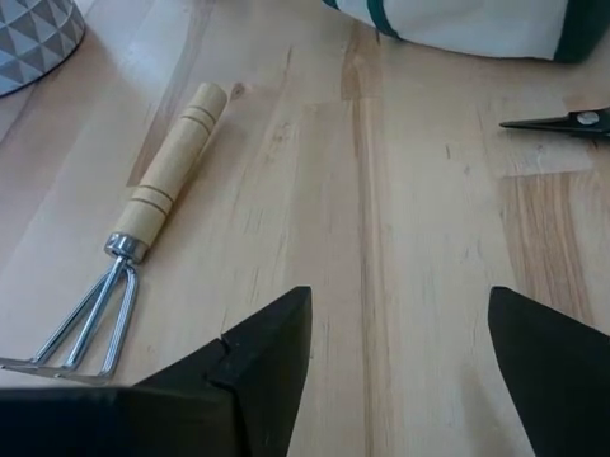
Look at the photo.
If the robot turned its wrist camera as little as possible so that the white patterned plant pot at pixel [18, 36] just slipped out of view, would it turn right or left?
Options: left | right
right

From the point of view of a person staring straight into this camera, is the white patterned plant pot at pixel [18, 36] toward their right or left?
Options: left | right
right

